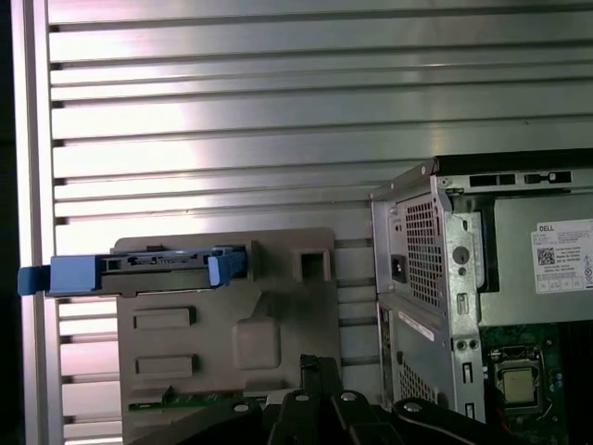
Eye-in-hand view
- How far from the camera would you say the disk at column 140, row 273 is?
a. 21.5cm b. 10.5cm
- a.
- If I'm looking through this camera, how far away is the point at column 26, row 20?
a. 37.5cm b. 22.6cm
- a.
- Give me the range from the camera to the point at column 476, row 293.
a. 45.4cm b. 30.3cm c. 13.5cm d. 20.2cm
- d.
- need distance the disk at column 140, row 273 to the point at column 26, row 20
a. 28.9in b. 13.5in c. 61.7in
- b.
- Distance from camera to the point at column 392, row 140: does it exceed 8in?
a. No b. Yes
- b.
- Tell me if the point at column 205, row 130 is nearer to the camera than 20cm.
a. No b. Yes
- a.
